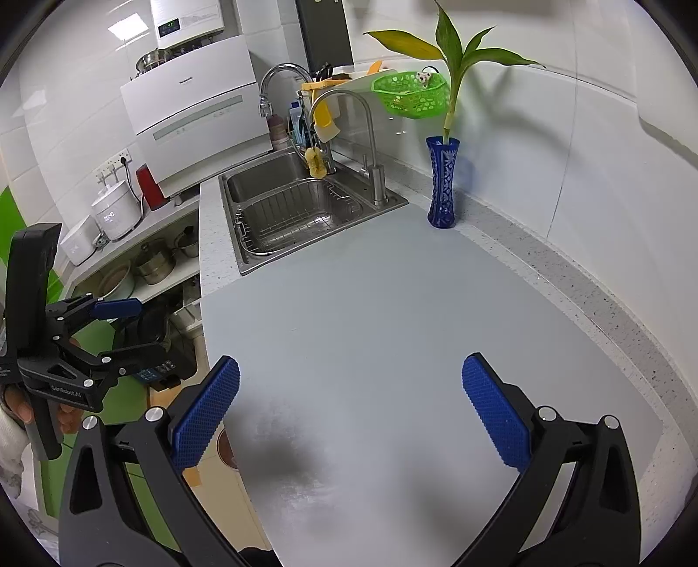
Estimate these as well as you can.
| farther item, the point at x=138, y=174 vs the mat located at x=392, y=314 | The point at x=138, y=174 |
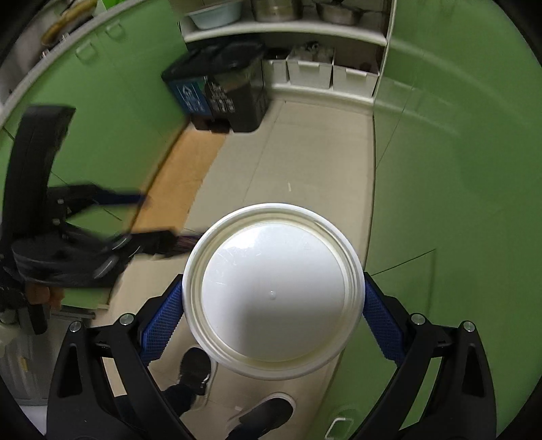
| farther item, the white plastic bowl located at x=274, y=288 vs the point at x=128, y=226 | The point at x=128, y=226 |
